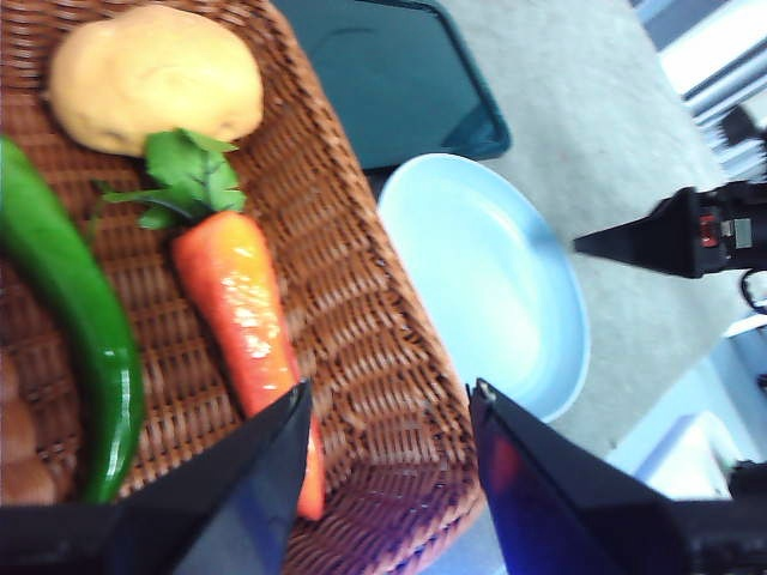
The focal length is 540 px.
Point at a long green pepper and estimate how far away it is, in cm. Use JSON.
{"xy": [71, 312], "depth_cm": 20.4}
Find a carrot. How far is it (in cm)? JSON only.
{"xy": [246, 331], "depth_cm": 23.7}
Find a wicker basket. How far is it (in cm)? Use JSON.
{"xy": [360, 347], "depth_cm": 27.7}
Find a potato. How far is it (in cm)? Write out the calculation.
Position in the image: (153, 73)
Edges: (45, 96), (257, 63)
Span in the image = sqrt((257 - 45)**2 + (96 - 63)**2) = 215 px
True span ~ 9.2 cm
Distance from the camera = focal length * true span / span in the image = 540 * 9.2 / 215 = 23.1 cm
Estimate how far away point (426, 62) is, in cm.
47.9
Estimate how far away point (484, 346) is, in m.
0.38
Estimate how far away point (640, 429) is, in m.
0.46
